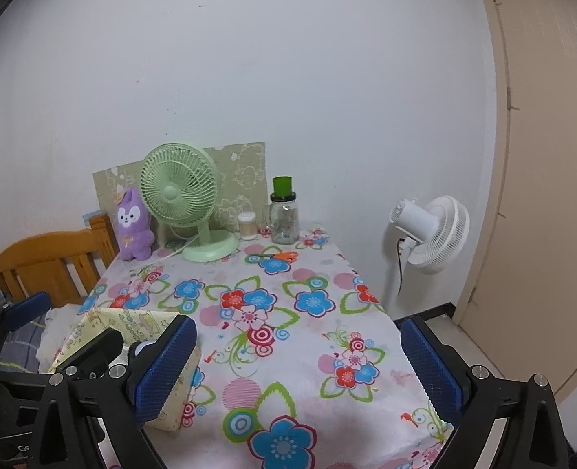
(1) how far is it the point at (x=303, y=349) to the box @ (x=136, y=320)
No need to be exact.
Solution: 277 millimetres.
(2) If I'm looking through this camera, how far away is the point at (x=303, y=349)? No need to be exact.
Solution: 379 millimetres.
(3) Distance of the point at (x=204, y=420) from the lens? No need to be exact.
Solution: 259 millimetres.
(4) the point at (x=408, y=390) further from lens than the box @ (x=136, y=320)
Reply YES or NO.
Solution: NO.
